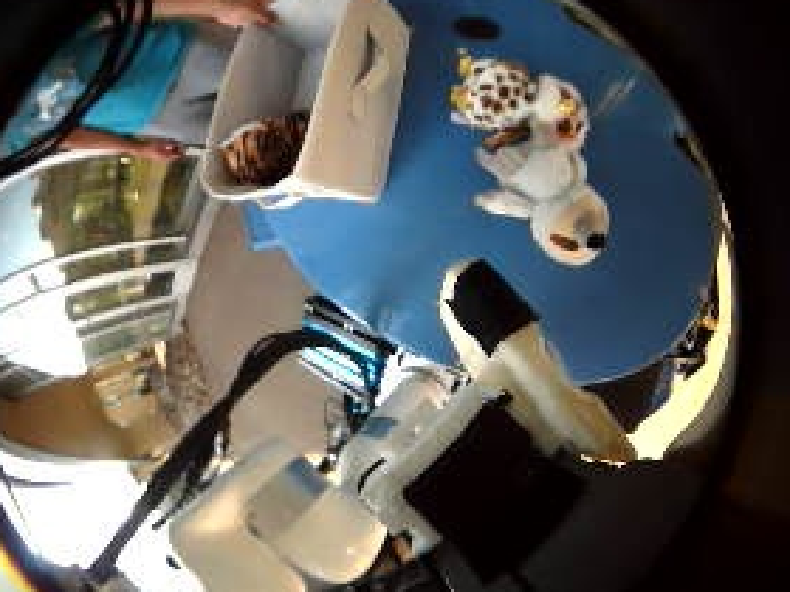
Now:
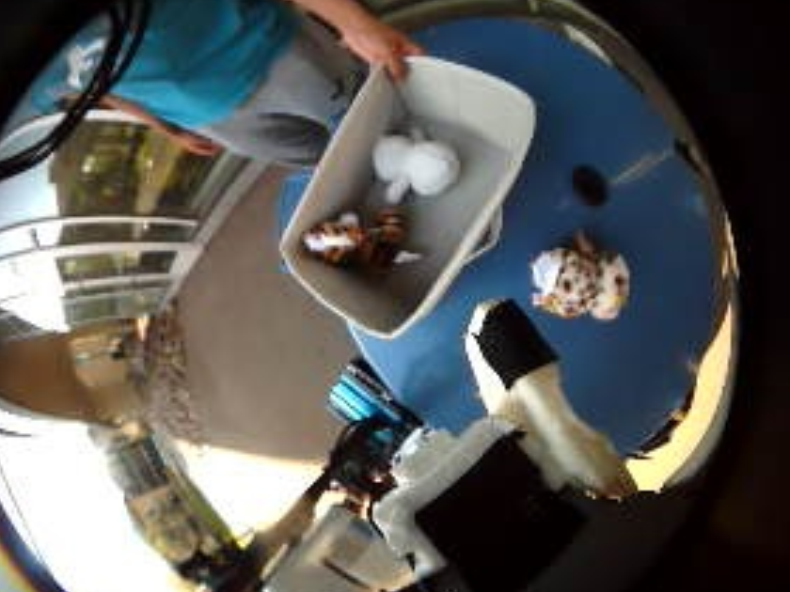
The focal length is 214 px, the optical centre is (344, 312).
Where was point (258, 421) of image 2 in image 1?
[278, 421]
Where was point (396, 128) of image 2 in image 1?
[288, 65]
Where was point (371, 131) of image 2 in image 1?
[263, 67]
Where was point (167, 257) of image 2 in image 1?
[168, 279]
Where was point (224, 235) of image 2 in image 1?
[213, 245]
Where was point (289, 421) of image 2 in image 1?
[306, 414]
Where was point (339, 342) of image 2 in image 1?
hidden
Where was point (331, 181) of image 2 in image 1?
[232, 117]
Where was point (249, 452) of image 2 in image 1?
hidden
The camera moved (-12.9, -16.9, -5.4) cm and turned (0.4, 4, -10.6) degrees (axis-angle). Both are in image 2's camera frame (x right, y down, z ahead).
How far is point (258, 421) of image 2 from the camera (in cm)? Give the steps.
In image 1: (278, 421)
Lens distortion: too large to triangulate
Depth ≈ 225.5 cm
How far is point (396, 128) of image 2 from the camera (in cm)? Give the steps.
In image 1: (288, 65)
Lens distortion: too large to triangulate
Depth ≈ 30.0 cm
